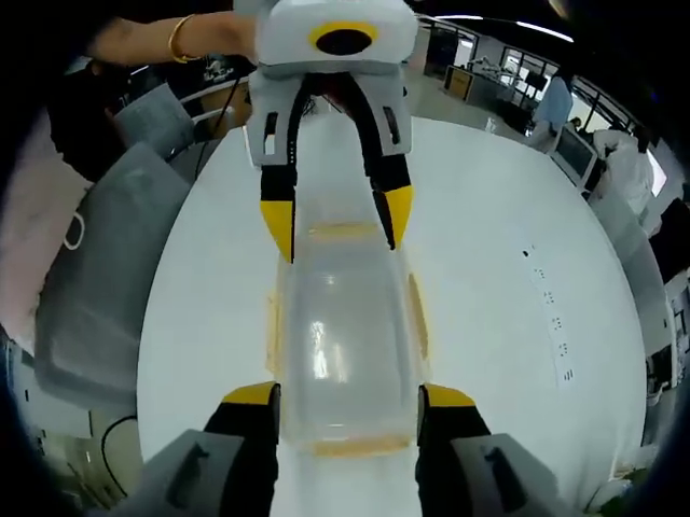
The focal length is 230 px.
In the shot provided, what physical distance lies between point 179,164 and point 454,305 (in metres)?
1.458

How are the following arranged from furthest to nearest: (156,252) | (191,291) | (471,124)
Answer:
(471,124)
(156,252)
(191,291)

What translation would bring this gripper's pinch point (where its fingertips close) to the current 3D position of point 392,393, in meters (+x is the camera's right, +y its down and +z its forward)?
(0.035, 0.059, 0.069)

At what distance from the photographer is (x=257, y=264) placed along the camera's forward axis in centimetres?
26.6

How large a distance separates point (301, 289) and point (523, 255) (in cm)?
34.0

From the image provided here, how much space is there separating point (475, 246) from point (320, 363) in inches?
10.19

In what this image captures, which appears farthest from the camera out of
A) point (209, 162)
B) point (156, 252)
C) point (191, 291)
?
point (209, 162)

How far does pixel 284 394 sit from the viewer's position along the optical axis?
195 mm

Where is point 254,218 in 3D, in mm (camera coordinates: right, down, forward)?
(-132, -85, 305)

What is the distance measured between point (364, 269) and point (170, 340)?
26.1 cm

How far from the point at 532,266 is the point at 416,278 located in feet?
0.706

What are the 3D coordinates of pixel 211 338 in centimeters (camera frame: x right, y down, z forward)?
(-15.2, 7.1, 21.8)

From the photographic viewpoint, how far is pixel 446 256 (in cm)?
27.5

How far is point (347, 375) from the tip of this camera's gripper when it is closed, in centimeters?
8.9

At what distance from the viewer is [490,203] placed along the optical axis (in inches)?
13.27

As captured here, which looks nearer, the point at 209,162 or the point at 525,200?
the point at 525,200

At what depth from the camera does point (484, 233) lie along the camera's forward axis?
11.78 inches

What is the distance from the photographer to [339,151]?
39.3 cm

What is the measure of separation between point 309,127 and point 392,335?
0.496m

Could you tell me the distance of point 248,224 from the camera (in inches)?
11.76

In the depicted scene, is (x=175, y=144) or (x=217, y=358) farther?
(x=175, y=144)

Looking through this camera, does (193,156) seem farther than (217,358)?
Yes

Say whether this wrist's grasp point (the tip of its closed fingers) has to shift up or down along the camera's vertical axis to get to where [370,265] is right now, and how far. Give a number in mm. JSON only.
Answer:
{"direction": "up", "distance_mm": 68}

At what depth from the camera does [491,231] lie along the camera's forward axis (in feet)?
0.991

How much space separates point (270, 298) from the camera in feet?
0.801

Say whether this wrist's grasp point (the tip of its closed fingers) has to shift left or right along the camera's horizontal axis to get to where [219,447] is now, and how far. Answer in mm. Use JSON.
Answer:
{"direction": "left", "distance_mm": 48}

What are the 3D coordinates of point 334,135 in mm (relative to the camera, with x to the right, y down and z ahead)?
(-25, -312, 432)
